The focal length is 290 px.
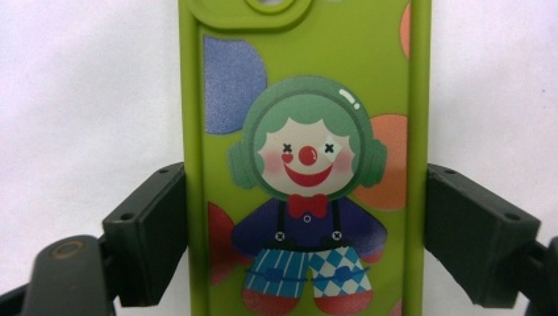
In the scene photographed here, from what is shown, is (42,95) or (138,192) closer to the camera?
(138,192)

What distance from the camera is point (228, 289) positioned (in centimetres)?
8.3

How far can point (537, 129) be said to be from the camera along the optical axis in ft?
0.34

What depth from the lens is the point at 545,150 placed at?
0.10 meters

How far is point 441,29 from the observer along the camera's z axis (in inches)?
3.90

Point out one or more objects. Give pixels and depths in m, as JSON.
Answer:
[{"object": "green phone case", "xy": [305, 99], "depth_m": 0.078}]

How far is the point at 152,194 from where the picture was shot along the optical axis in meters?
0.07

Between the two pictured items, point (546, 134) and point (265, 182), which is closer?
point (265, 182)

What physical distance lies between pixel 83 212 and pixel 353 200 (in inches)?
3.69

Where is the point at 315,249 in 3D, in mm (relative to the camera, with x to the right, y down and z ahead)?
(10, 26, 82)

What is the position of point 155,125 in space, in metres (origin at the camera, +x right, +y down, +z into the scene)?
(-0.043, -0.011, 0.100)

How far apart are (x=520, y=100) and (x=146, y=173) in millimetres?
136

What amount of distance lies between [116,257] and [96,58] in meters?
0.07

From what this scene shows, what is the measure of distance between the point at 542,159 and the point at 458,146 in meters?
0.03

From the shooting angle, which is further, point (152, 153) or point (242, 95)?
point (152, 153)

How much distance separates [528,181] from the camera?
0.10 meters

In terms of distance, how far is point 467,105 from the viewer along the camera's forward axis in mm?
101

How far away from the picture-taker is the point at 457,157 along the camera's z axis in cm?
10.2
